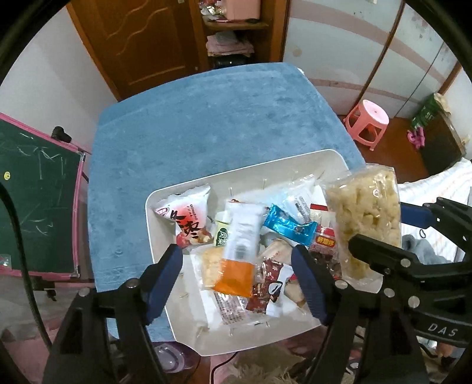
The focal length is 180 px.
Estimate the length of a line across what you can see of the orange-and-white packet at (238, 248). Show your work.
True size ≈ 4.4 cm
Edge pixels: (225, 246), (258, 252)
Size in pixels = √((258 - 225)² + (252 - 246)²) = 34 px
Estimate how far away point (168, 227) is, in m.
0.290
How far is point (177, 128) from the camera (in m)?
0.385
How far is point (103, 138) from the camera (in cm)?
39.4
